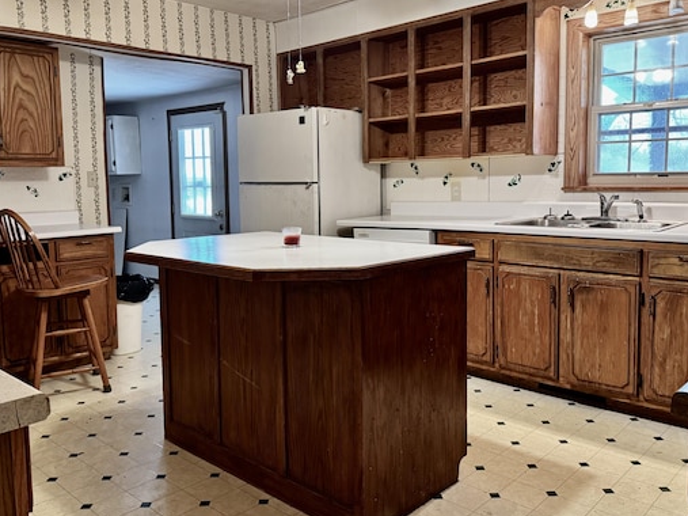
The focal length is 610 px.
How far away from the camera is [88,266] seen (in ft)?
12.6

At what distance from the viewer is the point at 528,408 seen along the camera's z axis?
10.6 feet

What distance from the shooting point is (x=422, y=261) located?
6.99 ft

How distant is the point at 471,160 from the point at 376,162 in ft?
2.30

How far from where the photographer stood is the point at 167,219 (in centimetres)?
702

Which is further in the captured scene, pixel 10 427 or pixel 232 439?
pixel 232 439

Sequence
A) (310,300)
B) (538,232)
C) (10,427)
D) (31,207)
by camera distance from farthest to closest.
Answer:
1. (31,207)
2. (538,232)
3. (310,300)
4. (10,427)

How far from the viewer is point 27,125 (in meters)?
3.76

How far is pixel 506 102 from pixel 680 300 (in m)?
1.71

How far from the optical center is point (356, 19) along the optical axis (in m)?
4.45

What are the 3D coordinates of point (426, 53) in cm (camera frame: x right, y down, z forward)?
(59, -145, 433)

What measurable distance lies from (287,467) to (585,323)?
1735mm

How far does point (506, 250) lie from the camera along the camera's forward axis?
3.42 m

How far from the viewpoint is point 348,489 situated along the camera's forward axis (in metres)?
2.09

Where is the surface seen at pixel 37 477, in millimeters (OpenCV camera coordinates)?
(-1262, 900, 2538)

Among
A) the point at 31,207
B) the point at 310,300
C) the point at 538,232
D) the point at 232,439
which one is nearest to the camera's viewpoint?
the point at 310,300

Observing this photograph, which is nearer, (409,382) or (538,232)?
(409,382)

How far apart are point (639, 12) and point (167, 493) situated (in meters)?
3.40

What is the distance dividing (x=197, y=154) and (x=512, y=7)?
3.90 m

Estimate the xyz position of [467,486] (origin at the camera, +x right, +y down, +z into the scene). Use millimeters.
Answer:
(480, 888, 2422)

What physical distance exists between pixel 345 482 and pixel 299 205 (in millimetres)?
2498

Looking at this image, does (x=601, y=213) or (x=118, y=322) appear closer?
(x=601, y=213)

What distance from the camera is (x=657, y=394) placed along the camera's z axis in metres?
2.96
